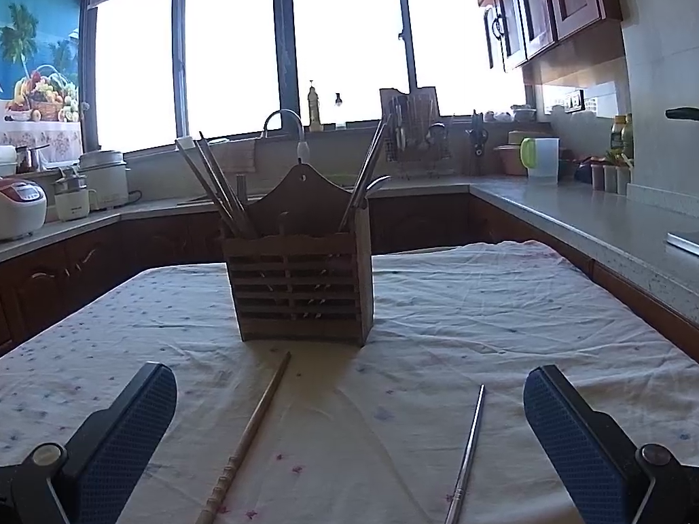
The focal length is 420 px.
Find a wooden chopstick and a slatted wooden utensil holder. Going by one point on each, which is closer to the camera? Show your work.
Wooden chopstick: pixel (204, 522), depth ≈ 19.2 cm
Slatted wooden utensil holder: pixel (302, 280), depth ≈ 42.3 cm
Comparison: 19.2 < 42.3
Closer: wooden chopstick
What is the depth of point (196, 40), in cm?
215.9
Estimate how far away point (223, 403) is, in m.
0.325
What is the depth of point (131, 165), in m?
2.161
